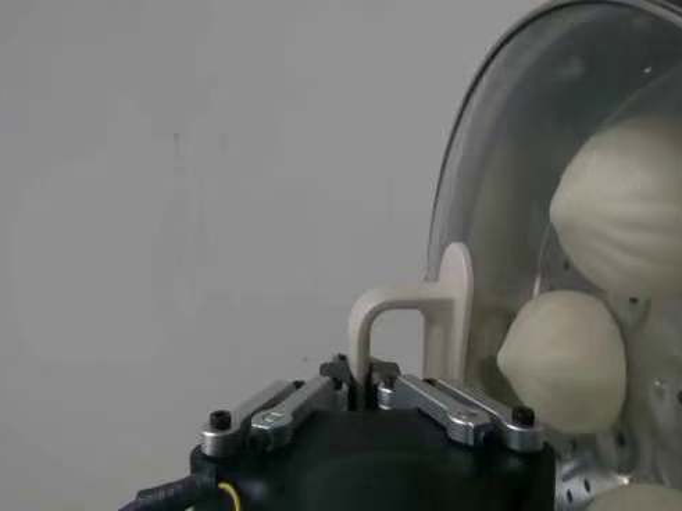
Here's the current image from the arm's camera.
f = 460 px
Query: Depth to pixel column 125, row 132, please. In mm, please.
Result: Looks like 464 millimetres.
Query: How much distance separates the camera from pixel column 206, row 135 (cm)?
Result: Estimated at 46.3 centimetres.
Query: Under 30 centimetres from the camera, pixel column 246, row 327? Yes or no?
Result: no
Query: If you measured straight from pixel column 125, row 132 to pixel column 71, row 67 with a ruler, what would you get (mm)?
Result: That's roughly 83 millimetres.
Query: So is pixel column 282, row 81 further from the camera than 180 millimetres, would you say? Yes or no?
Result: yes
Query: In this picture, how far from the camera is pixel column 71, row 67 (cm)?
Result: That's 45.6 centimetres.
